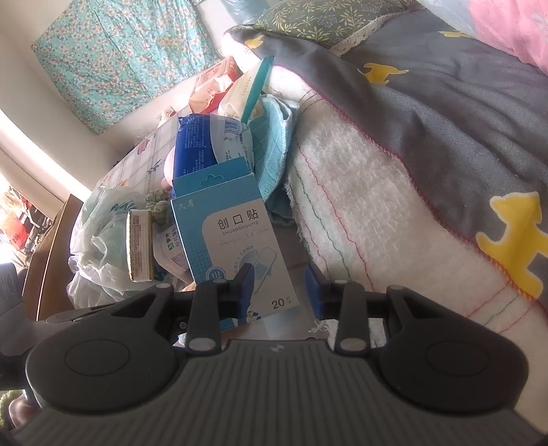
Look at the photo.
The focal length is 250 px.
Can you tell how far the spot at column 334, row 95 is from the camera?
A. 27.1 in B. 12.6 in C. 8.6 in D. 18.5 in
C.

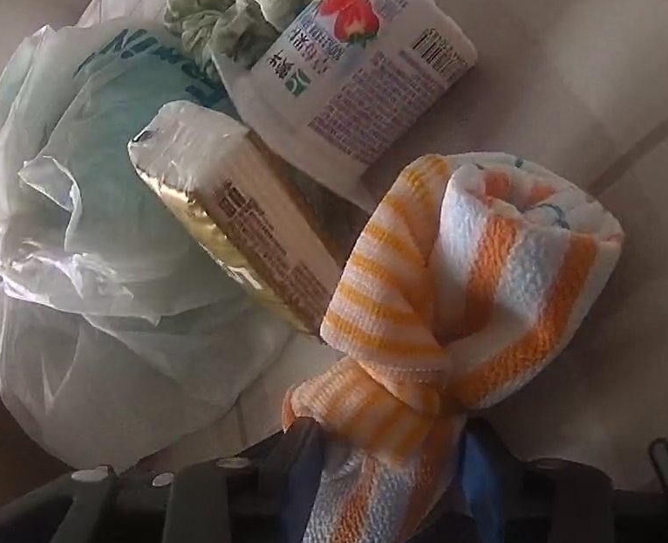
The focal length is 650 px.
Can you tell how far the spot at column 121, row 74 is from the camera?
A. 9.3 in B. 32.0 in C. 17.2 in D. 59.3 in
A.

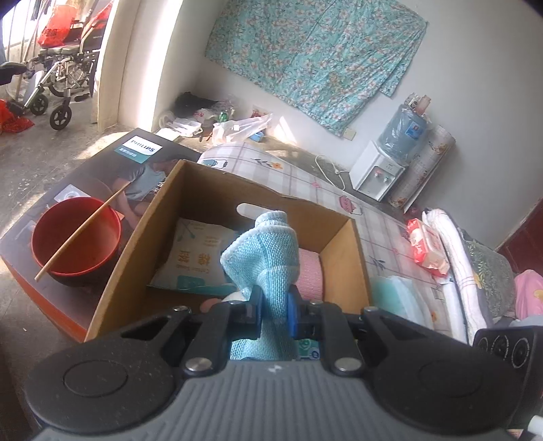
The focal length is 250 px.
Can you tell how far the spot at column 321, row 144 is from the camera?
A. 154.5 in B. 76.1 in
B.

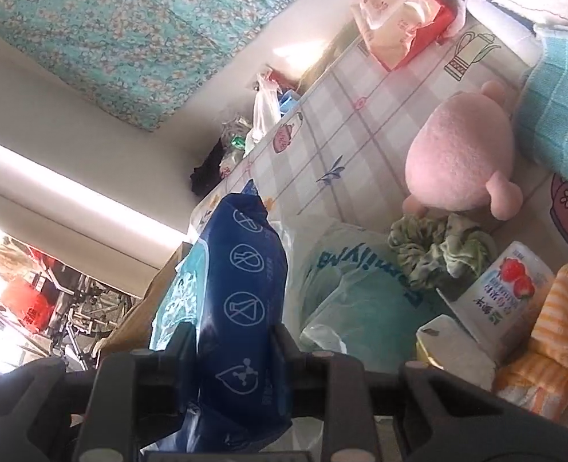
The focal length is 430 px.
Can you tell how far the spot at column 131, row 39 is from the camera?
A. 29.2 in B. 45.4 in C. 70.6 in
C.

